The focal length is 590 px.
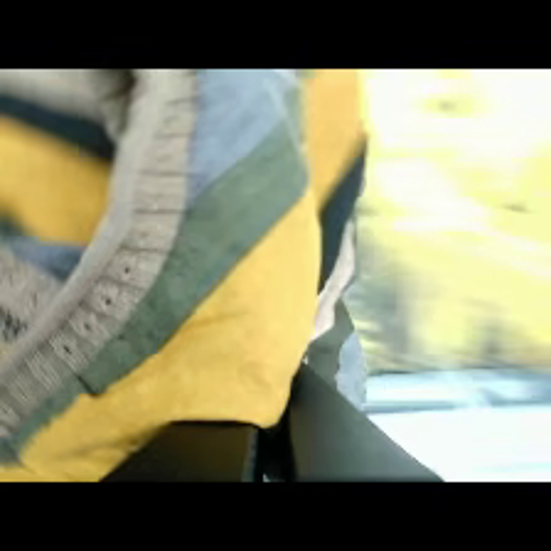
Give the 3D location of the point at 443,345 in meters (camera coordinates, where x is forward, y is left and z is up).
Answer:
(0.340, -0.107, -0.035)

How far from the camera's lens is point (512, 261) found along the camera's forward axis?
32.7cm

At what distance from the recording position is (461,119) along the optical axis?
1.015ft

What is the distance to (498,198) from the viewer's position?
0.32 m

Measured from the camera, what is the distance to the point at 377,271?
0.33m

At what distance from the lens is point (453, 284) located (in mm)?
331

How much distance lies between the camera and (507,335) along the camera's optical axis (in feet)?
1.11

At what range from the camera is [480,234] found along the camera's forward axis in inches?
12.73

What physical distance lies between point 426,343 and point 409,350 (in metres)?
0.01

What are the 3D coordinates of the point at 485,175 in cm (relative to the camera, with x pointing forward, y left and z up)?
(31.5, -12.2, 5.9)

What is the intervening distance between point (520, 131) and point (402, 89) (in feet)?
0.22

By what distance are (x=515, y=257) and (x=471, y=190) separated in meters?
0.05

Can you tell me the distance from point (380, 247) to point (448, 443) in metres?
0.13

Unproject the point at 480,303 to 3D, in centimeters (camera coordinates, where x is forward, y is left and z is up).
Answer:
(33.3, -12.6, -1.1)

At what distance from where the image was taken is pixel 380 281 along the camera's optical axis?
33.1cm

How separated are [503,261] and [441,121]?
0.279ft

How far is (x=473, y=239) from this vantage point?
32.4 cm

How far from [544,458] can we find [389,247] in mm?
166
